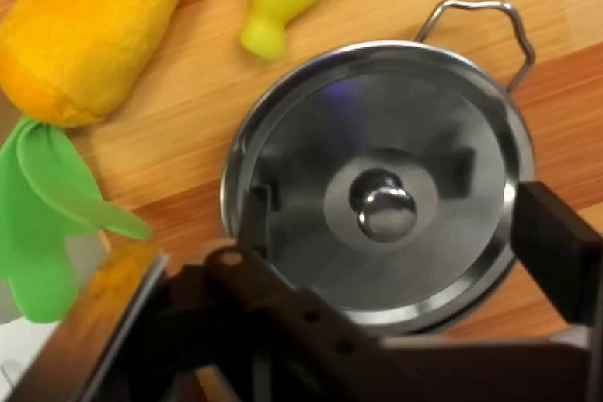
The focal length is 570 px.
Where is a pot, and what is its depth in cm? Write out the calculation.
Pixel: (383, 148)
Edges: (225, 165), (534, 167)
Size in pixels = √((534 - 225)² + (167 - 165)²) = 309 px
Physical size ≈ 9.4 cm
Depth = focal length · physical size / size in pixels = 570 · 9.4 / 309 = 17.3 cm
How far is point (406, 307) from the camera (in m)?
0.18
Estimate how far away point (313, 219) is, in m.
0.18
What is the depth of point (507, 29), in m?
0.20
